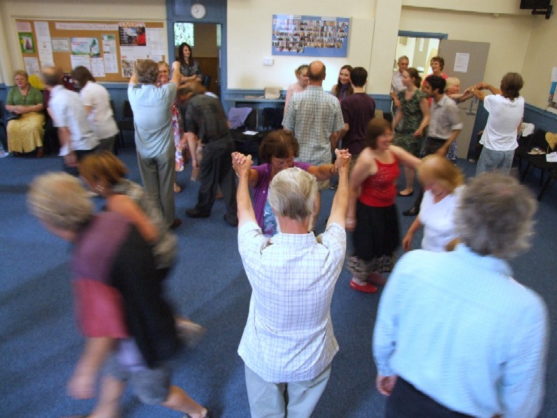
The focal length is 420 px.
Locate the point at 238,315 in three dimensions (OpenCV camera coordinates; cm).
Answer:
(-27, 73, 287)

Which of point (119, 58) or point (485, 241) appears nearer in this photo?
point (485, 241)

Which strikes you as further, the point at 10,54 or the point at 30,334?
the point at 10,54

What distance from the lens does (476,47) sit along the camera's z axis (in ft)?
22.3

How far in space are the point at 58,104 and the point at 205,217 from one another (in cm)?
170

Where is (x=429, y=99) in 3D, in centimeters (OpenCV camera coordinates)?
(166, -120, 462)

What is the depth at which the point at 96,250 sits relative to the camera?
1.29 m

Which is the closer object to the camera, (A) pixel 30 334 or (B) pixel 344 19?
(A) pixel 30 334

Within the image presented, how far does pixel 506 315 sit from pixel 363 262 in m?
2.02

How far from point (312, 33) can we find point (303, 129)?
3823mm

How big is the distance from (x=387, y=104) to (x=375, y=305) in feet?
16.4

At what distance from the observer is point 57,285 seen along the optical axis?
315 cm

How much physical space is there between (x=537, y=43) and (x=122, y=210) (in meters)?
7.52

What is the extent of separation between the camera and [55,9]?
651 centimetres

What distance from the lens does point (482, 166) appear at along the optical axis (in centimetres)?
452

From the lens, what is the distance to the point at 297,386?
153 cm

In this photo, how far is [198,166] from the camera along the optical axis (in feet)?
13.6

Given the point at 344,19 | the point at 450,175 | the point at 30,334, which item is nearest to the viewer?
the point at 450,175

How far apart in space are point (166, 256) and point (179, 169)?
3685 mm

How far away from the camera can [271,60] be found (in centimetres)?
684

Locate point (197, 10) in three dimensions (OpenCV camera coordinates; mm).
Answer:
(-1264, -3087, 6562)

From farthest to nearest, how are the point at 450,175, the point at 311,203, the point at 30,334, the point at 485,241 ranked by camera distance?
the point at 30,334 → the point at 450,175 → the point at 311,203 → the point at 485,241

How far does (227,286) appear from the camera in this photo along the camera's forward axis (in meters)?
3.20
